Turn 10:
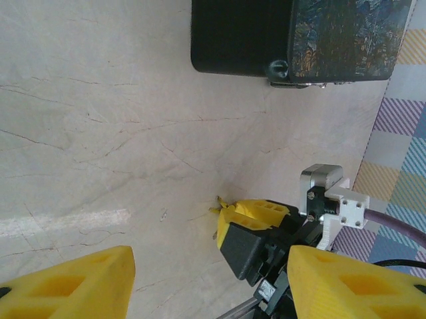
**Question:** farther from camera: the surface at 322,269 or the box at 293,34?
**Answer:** the box at 293,34

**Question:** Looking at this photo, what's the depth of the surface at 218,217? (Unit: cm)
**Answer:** 29.0cm

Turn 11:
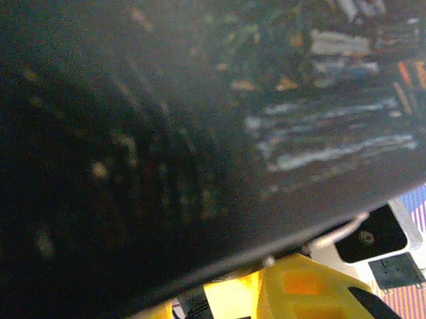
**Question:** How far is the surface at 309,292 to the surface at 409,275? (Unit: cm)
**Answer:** 12.7cm

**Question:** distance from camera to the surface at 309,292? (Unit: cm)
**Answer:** 6.2cm

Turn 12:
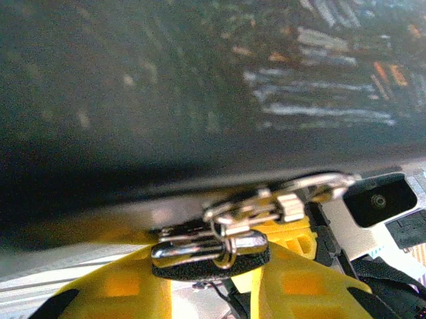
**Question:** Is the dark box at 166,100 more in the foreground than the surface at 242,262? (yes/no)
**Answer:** yes

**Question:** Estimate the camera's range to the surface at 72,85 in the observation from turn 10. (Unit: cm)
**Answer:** 15.2cm

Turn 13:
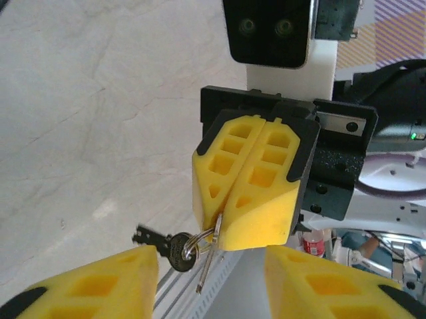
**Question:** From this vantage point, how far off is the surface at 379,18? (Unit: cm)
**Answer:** 57.7cm

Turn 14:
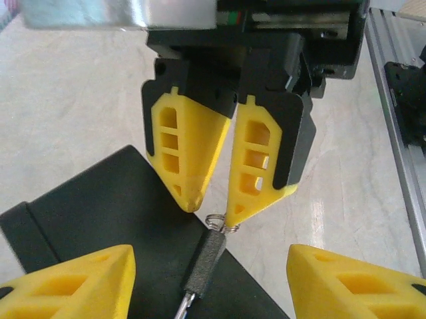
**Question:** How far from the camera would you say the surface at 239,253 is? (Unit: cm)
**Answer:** 31.5cm

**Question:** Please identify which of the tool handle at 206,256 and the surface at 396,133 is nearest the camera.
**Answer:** the tool handle at 206,256

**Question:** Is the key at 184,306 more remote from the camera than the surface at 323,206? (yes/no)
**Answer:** no

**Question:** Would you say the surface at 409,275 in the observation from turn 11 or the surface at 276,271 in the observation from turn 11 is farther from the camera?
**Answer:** the surface at 409,275 in the observation from turn 11

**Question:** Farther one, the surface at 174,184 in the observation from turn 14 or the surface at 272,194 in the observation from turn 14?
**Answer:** the surface at 174,184 in the observation from turn 14

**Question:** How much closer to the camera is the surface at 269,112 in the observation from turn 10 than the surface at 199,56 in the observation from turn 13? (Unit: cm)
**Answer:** 16.6cm

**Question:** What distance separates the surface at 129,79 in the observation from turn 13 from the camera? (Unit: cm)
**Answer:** 34.3cm

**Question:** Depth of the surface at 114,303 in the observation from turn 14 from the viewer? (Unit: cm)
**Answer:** 7.6cm

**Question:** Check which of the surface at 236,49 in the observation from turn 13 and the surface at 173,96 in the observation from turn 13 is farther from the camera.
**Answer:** the surface at 173,96 in the observation from turn 13

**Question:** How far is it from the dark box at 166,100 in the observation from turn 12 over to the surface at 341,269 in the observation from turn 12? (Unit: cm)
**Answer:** 19.2cm

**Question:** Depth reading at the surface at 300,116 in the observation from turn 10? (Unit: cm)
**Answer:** 35.8cm

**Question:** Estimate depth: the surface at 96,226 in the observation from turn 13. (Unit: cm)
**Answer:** 30.4cm

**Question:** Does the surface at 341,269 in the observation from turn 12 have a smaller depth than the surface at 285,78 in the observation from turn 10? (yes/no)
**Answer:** no

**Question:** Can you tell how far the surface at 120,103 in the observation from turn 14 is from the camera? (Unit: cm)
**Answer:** 41.3cm

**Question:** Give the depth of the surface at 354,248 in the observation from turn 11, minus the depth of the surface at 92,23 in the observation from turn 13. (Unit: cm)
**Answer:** -14.0cm

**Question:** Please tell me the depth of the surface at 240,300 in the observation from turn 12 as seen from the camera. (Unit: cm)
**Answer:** 49.4cm

